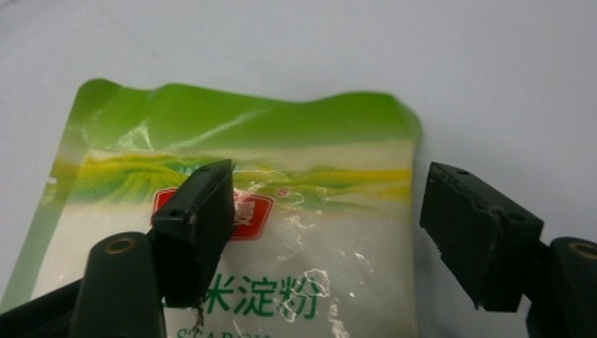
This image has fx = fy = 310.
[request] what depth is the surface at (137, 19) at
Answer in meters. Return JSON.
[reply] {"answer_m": 0.190}
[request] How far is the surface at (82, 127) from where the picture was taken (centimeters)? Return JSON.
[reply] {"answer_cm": 13.3}
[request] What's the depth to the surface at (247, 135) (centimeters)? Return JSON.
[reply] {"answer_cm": 12.7}
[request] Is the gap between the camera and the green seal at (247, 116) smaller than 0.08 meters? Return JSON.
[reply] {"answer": false}
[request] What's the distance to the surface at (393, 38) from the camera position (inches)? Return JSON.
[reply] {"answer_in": 6.5}
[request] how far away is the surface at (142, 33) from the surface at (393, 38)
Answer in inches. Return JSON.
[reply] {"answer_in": 5.8}
